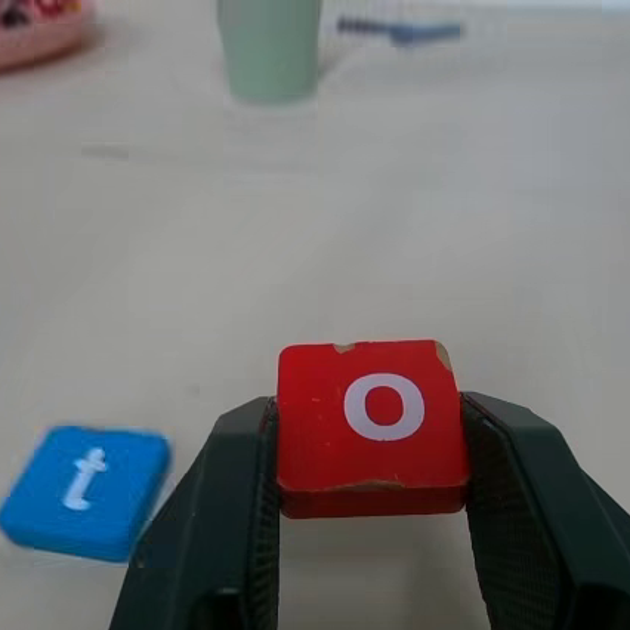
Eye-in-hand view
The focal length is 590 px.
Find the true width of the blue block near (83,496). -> Approx. 31 mm
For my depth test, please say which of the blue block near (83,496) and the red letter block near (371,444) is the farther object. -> The blue block
